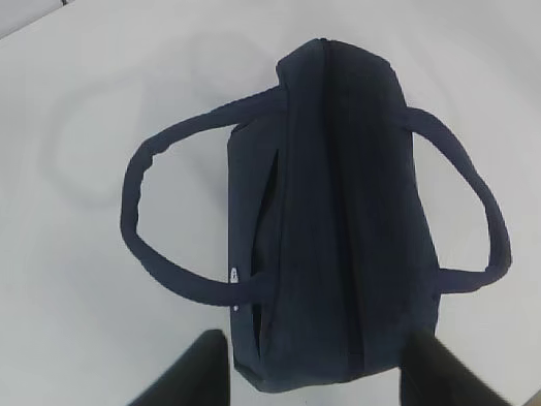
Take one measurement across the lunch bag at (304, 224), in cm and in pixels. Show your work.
Physical size ≈ 20.8 cm
Opposite edges: (211, 305), (433, 114)
Size in pixels = sqrt((433 - 211)^2 + (305 - 114)^2) = 293 px
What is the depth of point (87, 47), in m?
0.518
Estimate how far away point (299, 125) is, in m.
0.341
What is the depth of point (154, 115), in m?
0.511
